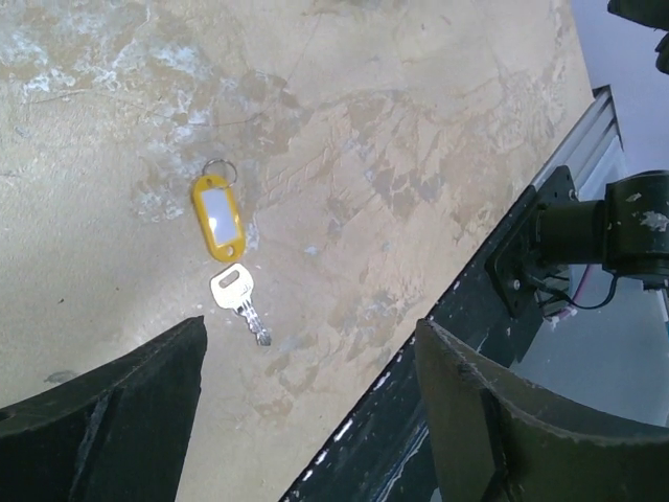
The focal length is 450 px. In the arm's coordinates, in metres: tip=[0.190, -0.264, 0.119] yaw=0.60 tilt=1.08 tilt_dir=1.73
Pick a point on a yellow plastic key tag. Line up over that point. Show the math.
Yellow plastic key tag: at (214, 204)
Spot straight below the gripper: (184, 314)
Offset right in the picture ≈ 0.013 m
Offset up in the picture ≈ 0.059 m
Picture right, in the arm's axes = (cos(yaw), sin(yaw)) = (cos(0.60), sin(0.60)) = (0.825, 0.565)
Picture up, in the arm's axes = (-sin(yaw), cos(yaw)) = (-0.565, 0.825)
Move = offset right × picture right + offset up × picture up = 0.013 × (0.825, 0.565) + 0.059 × (-0.565, 0.825) = (-0.023, 0.056) m
New position = tip + move = (0.190, -0.264) + (-0.023, 0.056) = (0.167, -0.208) m
Length of the move = √((-0.023)² + 0.056²) = 0.061 m
Already lined up (within 0.02 m)? 0.061 ≥ 0.02, so no
